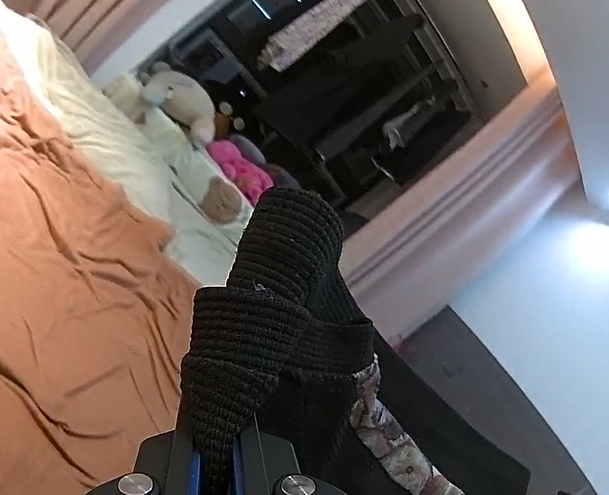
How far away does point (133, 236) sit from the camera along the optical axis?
953 millimetres

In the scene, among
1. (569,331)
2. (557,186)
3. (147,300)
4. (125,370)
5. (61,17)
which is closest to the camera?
(125,370)

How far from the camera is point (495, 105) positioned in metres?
2.643

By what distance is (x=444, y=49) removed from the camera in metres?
2.503

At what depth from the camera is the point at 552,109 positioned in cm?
212.7

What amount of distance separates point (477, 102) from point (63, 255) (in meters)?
2.751

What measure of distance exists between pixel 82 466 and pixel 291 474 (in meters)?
0.472

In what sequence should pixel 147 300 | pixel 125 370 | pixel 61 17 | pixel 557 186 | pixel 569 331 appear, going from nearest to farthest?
pixel 125 370, pixel 147 300, pixel 61 17, pixel 569 331, pixel 557 186

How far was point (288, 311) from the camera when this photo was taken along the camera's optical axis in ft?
0.381

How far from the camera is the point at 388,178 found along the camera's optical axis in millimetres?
2877

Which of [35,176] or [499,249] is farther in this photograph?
[499,249]

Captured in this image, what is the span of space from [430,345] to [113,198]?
2018 millimetres

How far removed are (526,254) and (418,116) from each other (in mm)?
1070

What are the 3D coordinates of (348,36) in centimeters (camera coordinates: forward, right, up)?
(228.0, 30.1, 119.5)

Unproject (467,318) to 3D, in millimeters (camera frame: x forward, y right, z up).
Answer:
(2440, 981, -394)

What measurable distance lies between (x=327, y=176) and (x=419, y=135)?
0.809m

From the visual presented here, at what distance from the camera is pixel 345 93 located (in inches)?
86.78

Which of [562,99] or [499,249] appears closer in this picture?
[562,99]

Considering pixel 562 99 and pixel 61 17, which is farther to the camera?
pixel 562 99

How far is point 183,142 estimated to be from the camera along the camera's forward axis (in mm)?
1787

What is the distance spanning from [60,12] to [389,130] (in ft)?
5.872

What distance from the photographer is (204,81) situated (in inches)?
96.79

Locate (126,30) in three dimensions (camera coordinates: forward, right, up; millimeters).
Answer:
(1494, -663, 894)
